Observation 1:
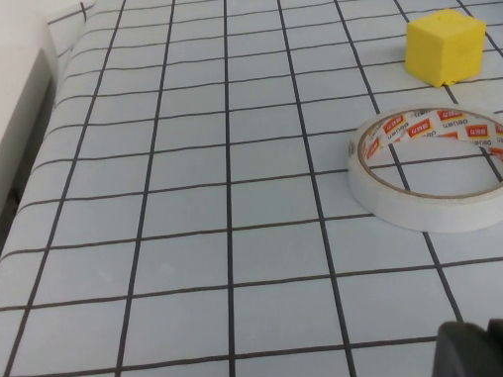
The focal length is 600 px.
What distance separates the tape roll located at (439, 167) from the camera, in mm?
357 mm, roughly.
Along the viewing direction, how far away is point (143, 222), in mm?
Point (143, 222) sits about 346 mm away.
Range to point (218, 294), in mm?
Maybe 294 mm.
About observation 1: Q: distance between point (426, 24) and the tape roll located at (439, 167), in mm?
It comes to 120 mm.
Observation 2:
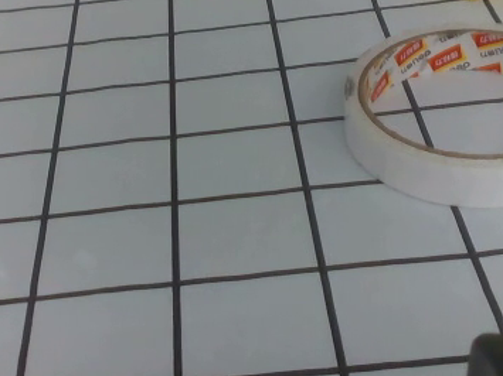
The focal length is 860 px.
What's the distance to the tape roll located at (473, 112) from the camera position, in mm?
It's about 362 mm away.
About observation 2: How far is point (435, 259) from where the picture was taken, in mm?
Maybe 300 mm.
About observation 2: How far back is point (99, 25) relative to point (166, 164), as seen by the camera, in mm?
That's about 94 mm.
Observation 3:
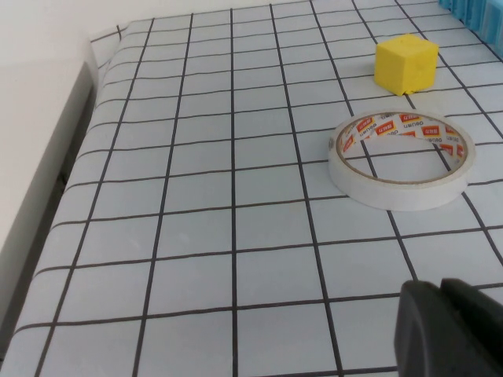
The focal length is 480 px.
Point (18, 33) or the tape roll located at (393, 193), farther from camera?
It's point (18, 33).
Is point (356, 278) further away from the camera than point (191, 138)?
No.
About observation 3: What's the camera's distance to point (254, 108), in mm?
Approximately 435 mm.
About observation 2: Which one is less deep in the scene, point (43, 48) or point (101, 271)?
Point (101, 271) is closest.
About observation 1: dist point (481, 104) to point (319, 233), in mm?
Looks like 166 mm.
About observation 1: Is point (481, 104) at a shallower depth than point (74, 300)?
No.
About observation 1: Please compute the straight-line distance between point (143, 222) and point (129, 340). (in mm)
Around 85 mm.
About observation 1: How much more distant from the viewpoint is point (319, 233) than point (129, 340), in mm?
Estimated 43 mm.
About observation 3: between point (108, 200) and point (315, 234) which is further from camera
Probably point (108, 200).
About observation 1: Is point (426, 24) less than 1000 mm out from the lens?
Yes.
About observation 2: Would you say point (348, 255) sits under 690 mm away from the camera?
Yes.
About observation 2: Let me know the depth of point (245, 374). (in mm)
About 268 mm from the camera.
